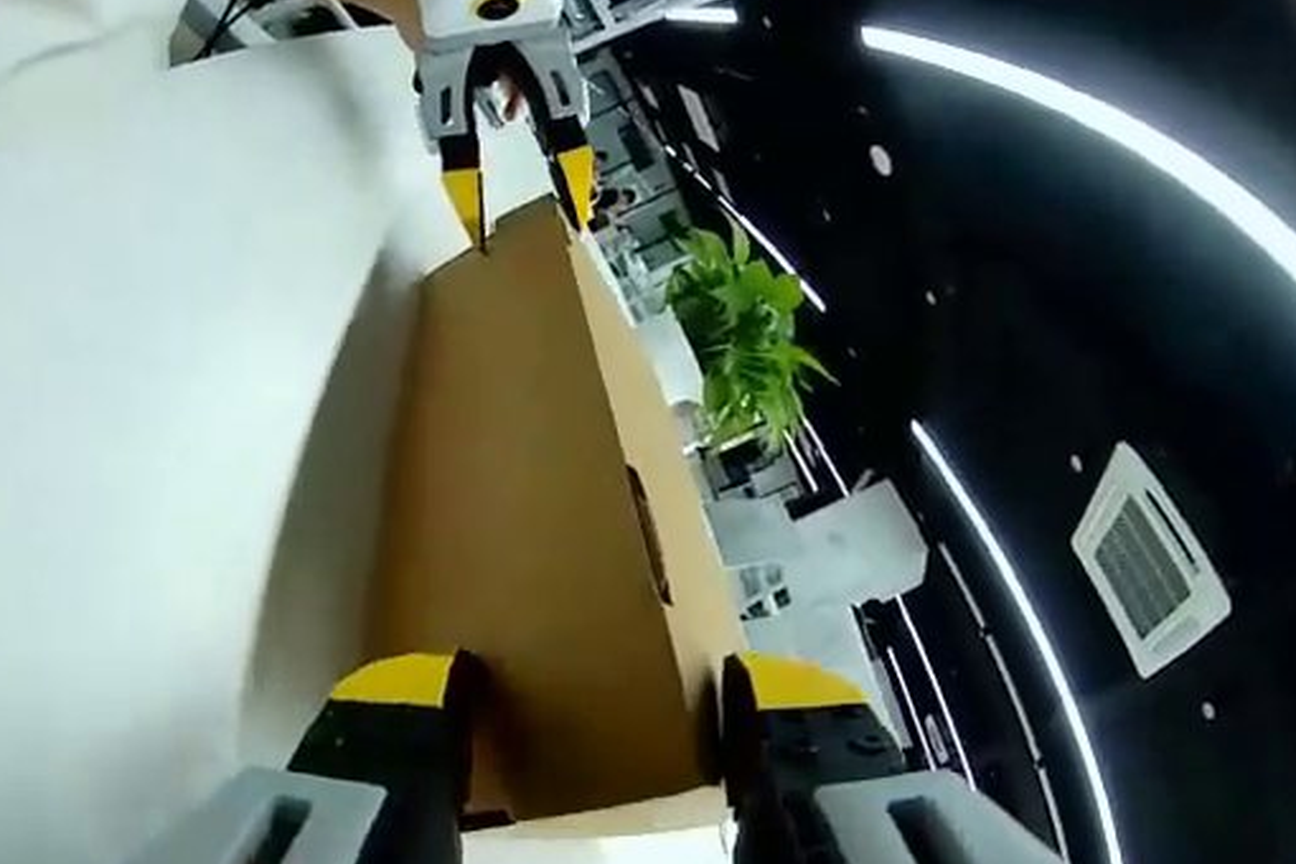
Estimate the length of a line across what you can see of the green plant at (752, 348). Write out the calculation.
Actual size ≈ 36.6 cm
Opposite edges: (718, 237), (782, 444)
Size in the image = √((782 - 718)² + (444 - 237)²) = 217 px
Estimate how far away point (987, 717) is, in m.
3.582
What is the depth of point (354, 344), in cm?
21.1
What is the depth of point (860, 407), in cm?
481.7
